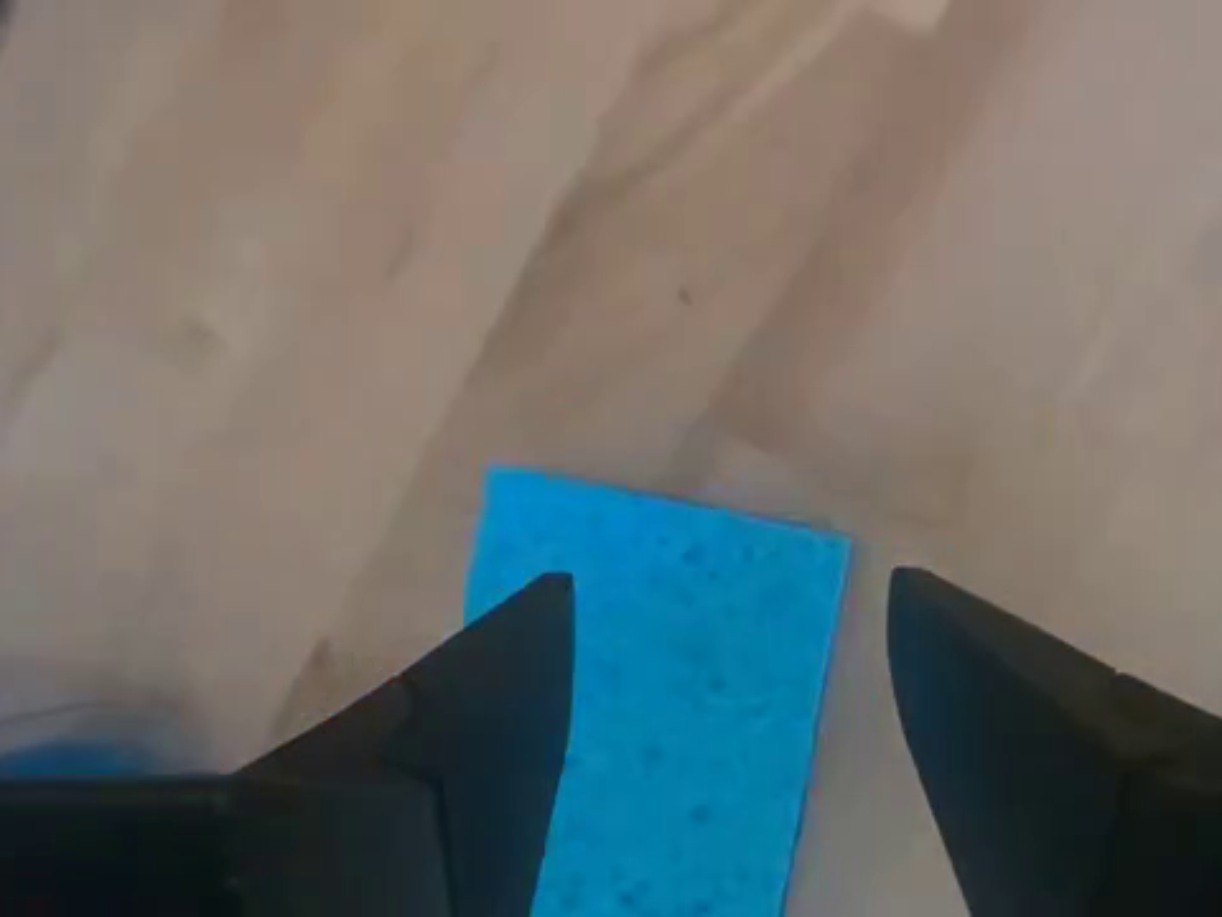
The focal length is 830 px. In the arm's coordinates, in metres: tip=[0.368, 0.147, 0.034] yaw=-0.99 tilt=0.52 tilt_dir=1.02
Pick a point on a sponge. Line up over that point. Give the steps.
Sponge: at (663, 689)
Where the gripper would land: (761, 593)
Gap right in the picture ≈ -0.016 m
Gap up in the picture ≈ -0.016 m
Picture right, in the arm's axes = (cos(yaw), sin(yaw)) = (cos(-0.99), sin(-0.99)) = (0.549, -0.836)
Picture up, in the arm's axes = (-sin(yaw), cos(yaw)) = (0.836, 0.549)
Move = gap right × picture right + gap up × picture up = -0.016 × (0.549, -0.836) + (-0.016) × (0.836, 0.549) = (-0.022, 0.005) m
Target = tip + move = (0.368, 0.147) + (-0.022, 0.005) = (0.346, 0.152) m
Length of the move = √((-0.022)² + 0.005²) = 0.023 m
Lined up before moving (within 0.02 m)? 0.023 ≥ 0.02, so no
